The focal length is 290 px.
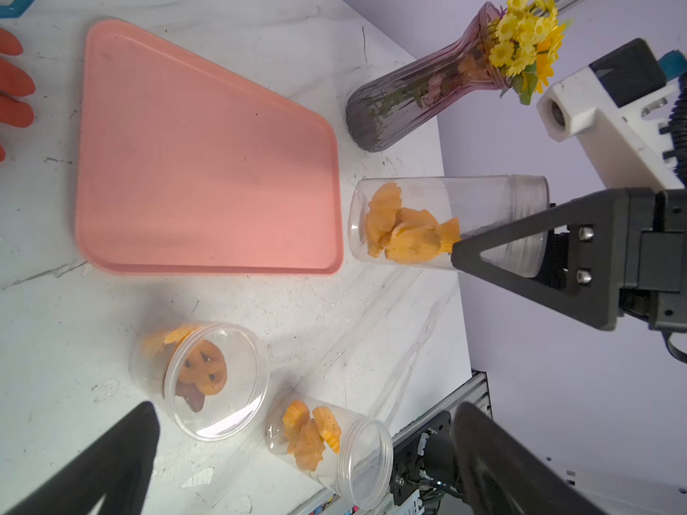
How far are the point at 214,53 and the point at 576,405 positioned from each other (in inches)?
34.27

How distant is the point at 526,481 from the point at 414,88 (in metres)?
0.449

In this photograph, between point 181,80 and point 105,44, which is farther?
point 181,80

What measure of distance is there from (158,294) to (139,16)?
26.0cm

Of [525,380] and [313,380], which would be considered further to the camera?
[525,380]

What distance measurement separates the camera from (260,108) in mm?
362

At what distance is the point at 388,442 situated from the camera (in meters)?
0.285

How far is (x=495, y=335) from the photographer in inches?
29.83

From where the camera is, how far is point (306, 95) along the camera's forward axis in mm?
429

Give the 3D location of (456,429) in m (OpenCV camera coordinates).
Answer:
(0.036, 0.053, 0.103)

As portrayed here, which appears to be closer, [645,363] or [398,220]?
[398,220]

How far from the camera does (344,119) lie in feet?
1.604

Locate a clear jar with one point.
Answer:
(481,208)

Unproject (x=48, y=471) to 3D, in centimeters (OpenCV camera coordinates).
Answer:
(-21.4, 14.5, 19.0)

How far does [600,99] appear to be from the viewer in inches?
7.41

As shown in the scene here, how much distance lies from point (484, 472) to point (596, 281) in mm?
126

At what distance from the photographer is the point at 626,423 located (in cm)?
61.8

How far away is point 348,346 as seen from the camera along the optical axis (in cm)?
43.6
